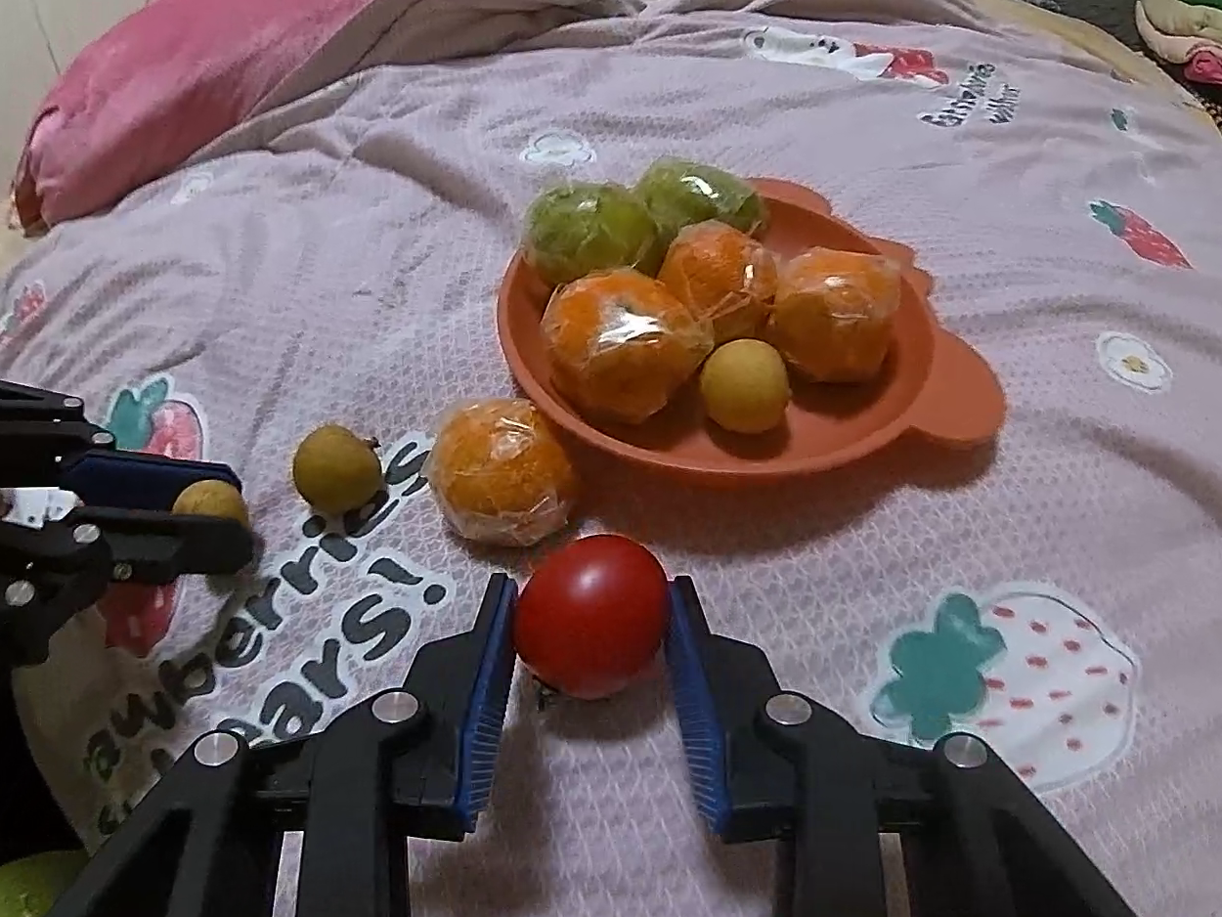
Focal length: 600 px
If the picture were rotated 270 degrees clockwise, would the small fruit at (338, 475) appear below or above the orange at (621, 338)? Below
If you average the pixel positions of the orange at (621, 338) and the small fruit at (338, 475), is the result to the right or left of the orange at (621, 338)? Left
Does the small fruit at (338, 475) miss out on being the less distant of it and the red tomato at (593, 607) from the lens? Yes
